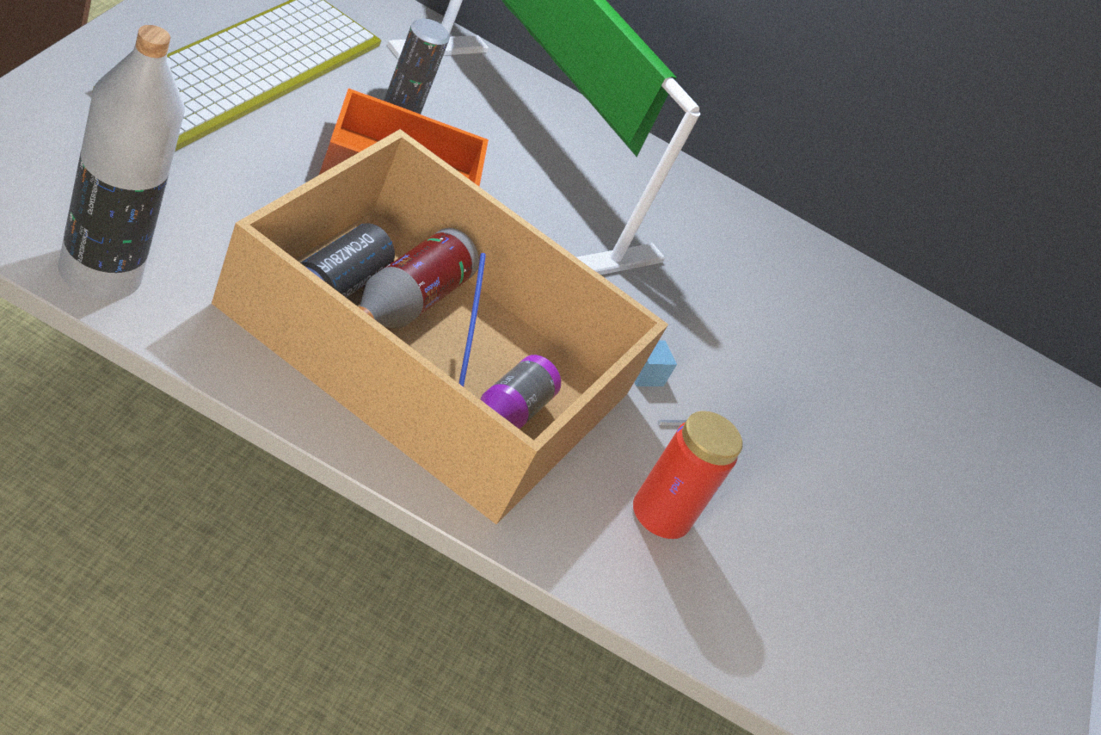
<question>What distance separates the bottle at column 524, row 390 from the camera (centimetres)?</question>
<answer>approximately 162 cm</answer>
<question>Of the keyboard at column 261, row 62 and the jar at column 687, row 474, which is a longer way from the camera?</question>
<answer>the keyboard</answer>
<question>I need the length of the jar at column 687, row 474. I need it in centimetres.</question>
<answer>approximately 15 cm</answer>
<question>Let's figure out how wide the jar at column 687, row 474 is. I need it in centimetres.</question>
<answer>approximately 7 cm</answer>
